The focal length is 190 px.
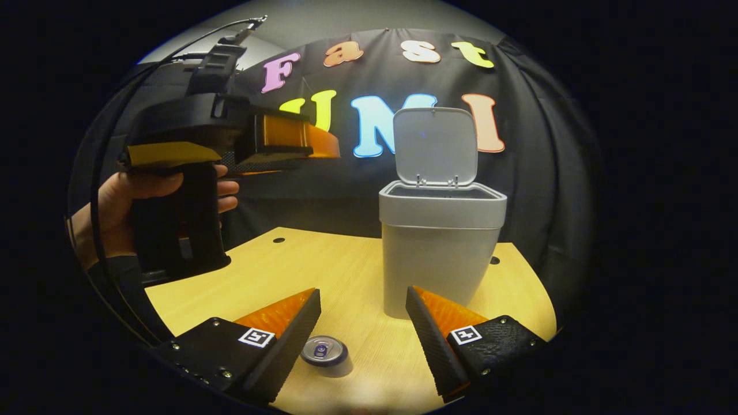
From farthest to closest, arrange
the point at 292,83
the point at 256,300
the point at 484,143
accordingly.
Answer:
the point at 292,83 > the point at 484,143 > the point at 256,300

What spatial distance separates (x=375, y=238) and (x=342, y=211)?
187mm

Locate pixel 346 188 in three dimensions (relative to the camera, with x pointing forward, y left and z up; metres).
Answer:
(0.725, 0.080, 0.109)

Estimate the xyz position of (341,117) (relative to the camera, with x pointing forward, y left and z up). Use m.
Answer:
(0.652, 0.103, 0.435)

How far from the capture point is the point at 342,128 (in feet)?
2.173

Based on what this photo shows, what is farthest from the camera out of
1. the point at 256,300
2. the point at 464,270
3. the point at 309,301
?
the point at 256,300

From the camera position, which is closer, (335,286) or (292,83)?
(335,286)

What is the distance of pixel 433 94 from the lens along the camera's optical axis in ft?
1.793

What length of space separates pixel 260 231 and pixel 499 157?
118.2cm

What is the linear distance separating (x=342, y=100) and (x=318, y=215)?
578mm

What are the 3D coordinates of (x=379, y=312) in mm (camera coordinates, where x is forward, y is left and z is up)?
(349, -29, -249)

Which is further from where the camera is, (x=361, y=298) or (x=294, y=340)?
(x=361, y=298)

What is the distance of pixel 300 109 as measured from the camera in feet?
2.198

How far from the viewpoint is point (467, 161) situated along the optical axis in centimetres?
36.7

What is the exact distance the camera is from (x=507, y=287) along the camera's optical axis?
352 mm

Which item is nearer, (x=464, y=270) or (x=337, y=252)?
(x=464, y=270)

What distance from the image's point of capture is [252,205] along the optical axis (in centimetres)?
84.7

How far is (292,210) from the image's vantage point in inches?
31.71

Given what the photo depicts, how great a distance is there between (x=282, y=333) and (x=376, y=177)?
66.2 centimetres

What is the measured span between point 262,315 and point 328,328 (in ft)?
0.943

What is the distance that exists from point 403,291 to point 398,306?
2.04 inches

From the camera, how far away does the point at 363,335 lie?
28.2 cm

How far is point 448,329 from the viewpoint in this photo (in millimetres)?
75
